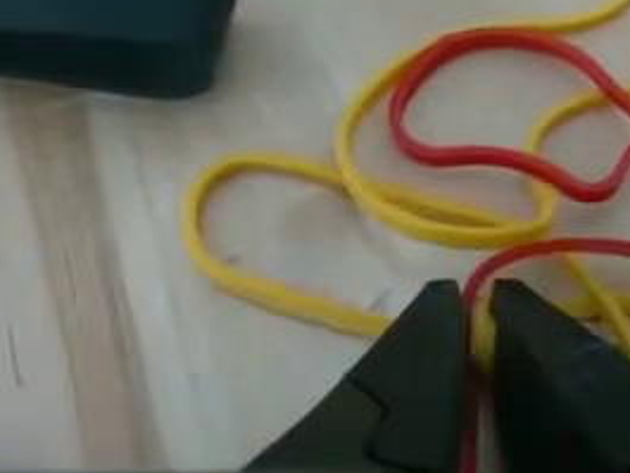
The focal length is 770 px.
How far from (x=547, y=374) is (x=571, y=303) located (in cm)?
2.7

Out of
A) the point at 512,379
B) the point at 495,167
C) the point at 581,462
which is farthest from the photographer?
the point at 495,167

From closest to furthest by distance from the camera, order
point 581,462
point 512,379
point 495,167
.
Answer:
1. point 581,462
2. point 512,379
3. point 495,167

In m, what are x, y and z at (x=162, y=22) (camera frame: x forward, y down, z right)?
(0.108, -0.030, -0.021)

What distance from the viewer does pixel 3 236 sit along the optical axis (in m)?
0.111

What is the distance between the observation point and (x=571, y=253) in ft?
0.334

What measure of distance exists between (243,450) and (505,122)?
57mm

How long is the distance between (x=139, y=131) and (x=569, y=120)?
0.206 ft

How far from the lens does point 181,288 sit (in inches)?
4.16

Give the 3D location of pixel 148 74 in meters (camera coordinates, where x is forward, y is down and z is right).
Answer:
(0.112, -0.023, -0.024)

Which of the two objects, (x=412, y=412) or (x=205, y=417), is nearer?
(x=412, y=412)

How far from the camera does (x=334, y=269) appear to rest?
0.105 metres

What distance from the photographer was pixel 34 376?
10.4 centimetres

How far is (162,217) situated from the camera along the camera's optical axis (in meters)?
0.109

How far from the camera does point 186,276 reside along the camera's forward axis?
10.6cm

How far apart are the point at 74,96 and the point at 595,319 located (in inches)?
3.18

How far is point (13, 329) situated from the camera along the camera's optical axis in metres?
0.106

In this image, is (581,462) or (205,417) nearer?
(581,462)

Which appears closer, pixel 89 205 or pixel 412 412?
pixel 412 412

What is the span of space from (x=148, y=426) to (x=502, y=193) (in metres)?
0.056

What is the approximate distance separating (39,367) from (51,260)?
1.4 cm

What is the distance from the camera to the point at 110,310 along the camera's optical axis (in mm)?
106

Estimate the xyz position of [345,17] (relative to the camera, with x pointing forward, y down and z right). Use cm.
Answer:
(11.9, -3.4, 0.5)
